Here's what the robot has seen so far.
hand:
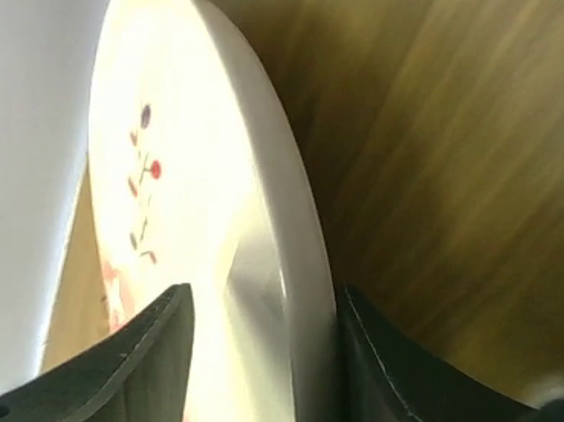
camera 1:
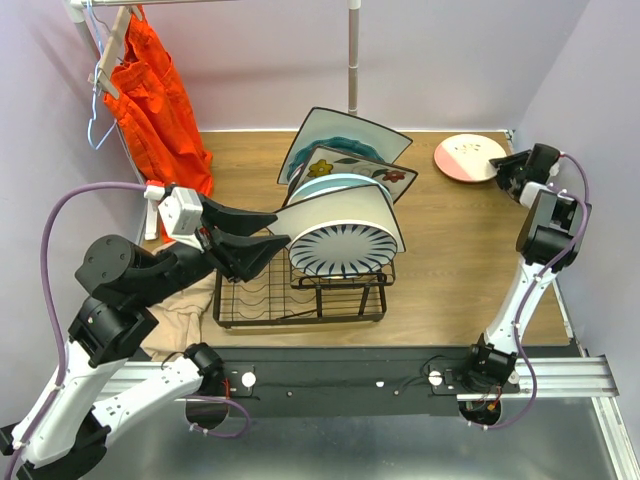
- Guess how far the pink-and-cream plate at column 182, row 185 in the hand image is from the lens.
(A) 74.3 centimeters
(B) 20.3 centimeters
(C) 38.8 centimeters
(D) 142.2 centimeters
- B
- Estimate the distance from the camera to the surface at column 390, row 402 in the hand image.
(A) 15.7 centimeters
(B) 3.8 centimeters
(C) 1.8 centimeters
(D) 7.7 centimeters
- D
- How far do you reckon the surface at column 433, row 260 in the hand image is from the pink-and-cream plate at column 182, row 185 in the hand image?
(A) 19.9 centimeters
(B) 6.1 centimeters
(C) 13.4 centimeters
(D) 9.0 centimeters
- D
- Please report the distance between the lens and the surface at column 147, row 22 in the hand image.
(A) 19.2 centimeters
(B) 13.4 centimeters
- A
